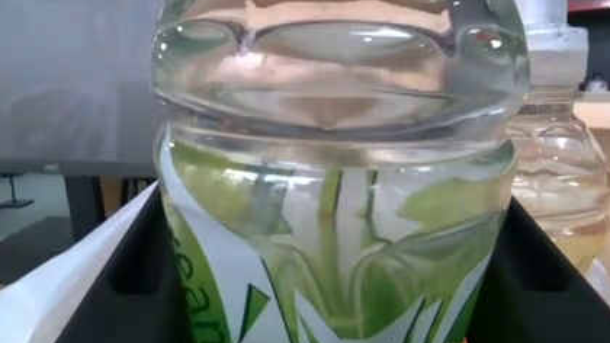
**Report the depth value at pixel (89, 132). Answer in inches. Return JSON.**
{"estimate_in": 21}

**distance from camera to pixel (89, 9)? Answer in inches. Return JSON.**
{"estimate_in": 21}

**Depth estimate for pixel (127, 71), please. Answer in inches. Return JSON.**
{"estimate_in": 21}

